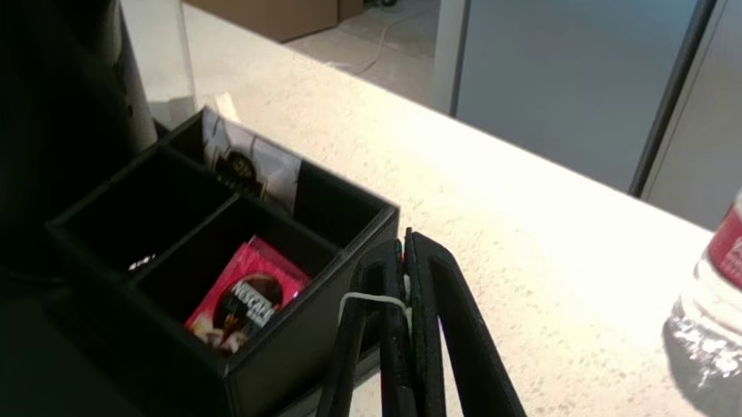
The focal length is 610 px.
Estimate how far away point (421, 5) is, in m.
3.10
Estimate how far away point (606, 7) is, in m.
1.35
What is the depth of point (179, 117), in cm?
57.1
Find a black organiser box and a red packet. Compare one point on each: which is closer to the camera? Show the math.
Black organiser box: at (152, 233), depth ~ 40.0 cm
Red packet: at (262, 280), depth ~ 32.8 cm
Depths: 32.8 < 40.0
Answer: red packet
